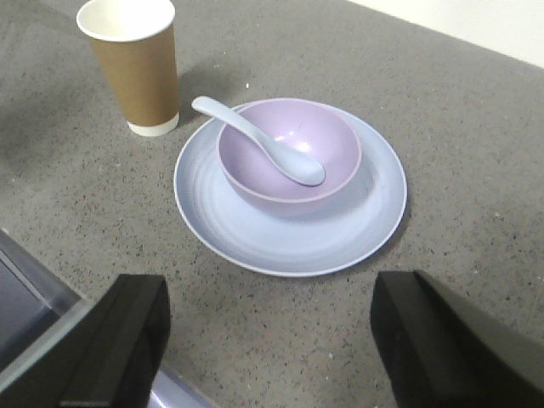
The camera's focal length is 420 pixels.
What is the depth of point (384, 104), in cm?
53.3
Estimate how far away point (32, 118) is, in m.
0.499
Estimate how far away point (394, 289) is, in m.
0.108
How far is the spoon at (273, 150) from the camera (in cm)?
40.9
